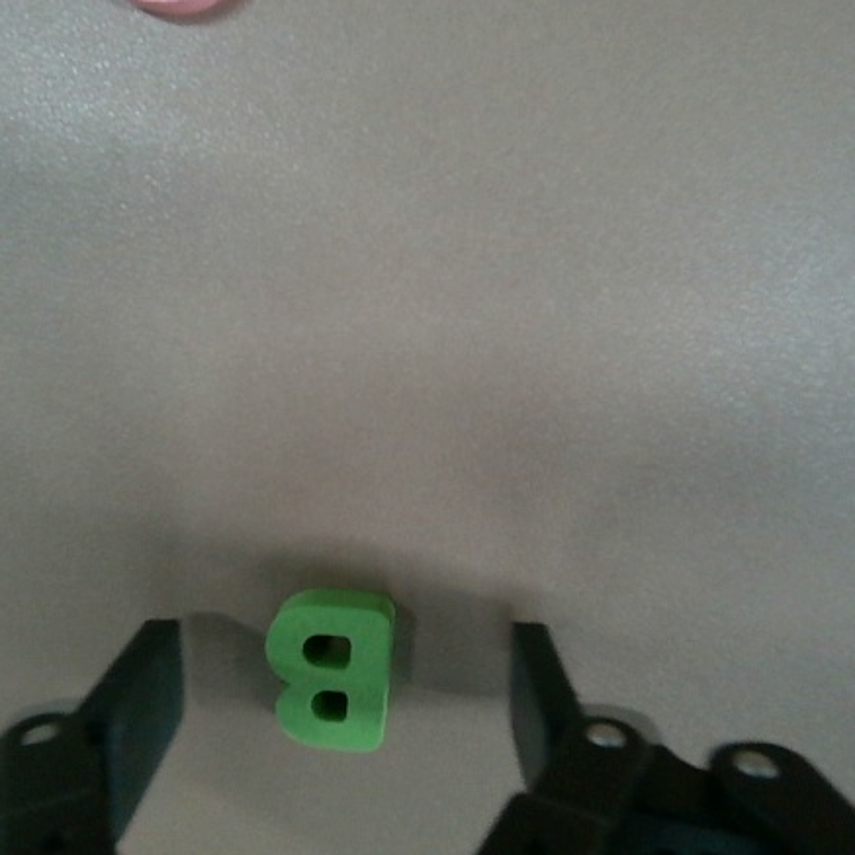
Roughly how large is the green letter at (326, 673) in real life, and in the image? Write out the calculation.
Actual size ≈ 3.2 cm
Endpoints: (321, 746), (333, 592)
Apparent size = √((333 - 321)² + (746 - 592)²) = 154 px
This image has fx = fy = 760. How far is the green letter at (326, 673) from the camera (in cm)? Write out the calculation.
Depth = focal length × actual size / apparent size = 760 × 3.2 / 154 = 15.8 cm
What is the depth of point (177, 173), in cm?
14.6
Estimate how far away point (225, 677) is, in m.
0.162
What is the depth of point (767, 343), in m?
0.145
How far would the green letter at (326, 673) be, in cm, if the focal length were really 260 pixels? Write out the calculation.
Depth = focal length × actual size / apparent size = 260 × 3.2 / 154 = 5.4 cm
